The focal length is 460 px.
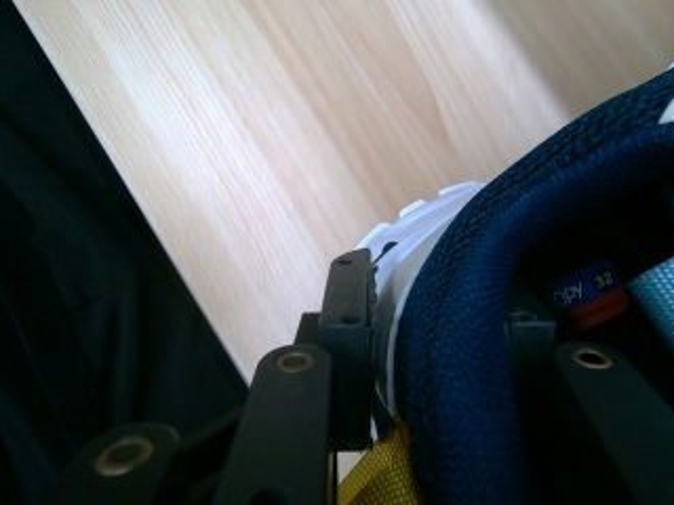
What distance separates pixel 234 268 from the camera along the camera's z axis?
19.4cm

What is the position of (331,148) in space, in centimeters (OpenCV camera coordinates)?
(-0.2, -4.3, 18.8)

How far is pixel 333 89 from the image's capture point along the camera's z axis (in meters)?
0.189

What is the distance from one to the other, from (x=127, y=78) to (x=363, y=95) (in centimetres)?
10.1

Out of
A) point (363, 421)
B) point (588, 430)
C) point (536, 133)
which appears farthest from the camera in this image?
point (536, 133)

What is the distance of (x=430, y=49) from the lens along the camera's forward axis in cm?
18.3

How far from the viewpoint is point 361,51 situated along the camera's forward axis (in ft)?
0.614

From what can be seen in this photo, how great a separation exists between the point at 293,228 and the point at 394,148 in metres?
0.053

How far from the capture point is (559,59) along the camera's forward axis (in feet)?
0.574

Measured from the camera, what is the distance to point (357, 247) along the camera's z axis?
0.184 metres

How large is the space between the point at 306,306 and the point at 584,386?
13.8cm

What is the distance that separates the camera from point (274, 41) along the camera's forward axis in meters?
0.193

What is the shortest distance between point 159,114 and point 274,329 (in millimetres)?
103

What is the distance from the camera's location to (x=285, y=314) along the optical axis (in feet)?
0.626

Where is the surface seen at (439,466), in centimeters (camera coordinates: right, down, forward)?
(1.4, 2.9, 6.2)

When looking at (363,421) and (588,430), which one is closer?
(588,430)

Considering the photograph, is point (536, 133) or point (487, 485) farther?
point (536, 133)
